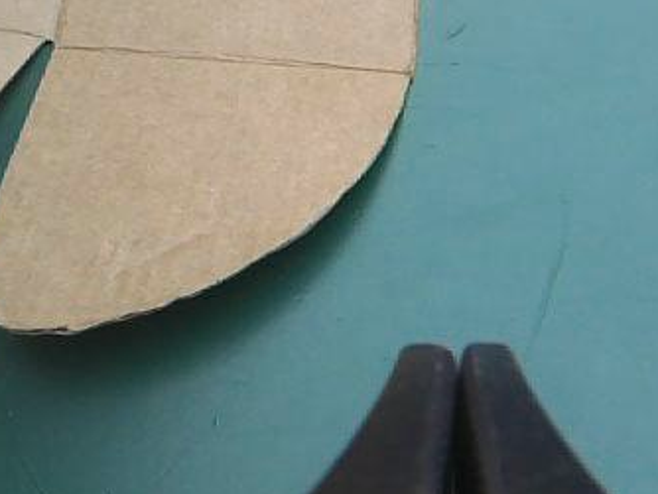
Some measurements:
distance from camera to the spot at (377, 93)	0.245m
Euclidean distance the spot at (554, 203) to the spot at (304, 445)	0.080m
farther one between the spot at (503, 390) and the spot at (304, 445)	the spot at (304, 445)
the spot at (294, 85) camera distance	0.246m
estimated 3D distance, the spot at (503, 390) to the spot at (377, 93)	0.151m
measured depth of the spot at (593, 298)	0.219m
